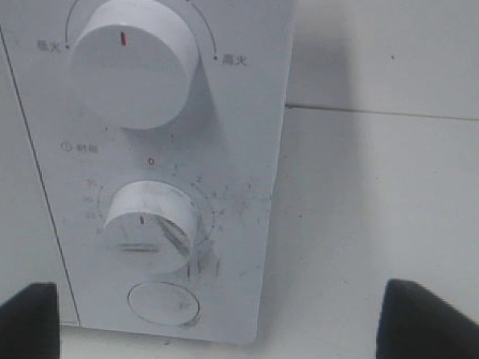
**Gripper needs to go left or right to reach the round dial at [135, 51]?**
left

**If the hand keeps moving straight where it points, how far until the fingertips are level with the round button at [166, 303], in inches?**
4.8

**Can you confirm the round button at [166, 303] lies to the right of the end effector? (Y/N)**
N

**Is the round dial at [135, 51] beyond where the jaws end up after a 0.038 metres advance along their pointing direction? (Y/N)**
Y

